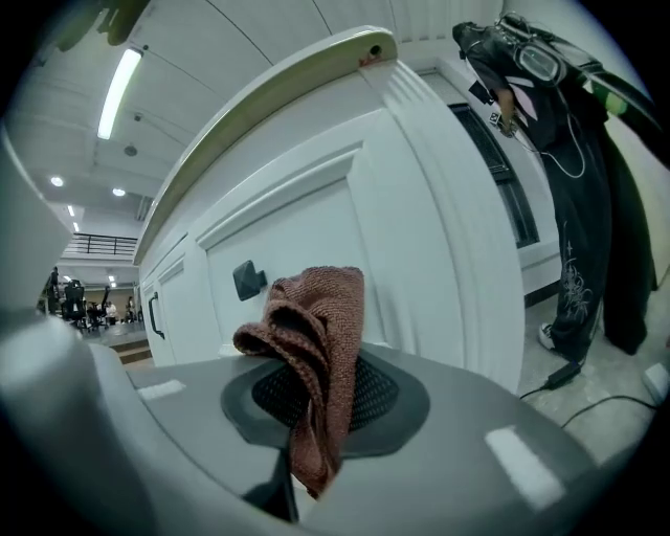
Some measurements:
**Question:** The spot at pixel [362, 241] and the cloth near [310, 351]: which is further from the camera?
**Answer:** the spot at pixel [362, 241]

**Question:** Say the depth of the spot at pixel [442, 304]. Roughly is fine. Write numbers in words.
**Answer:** three inches

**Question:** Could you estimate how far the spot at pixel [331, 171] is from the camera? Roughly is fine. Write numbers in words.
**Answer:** four inches

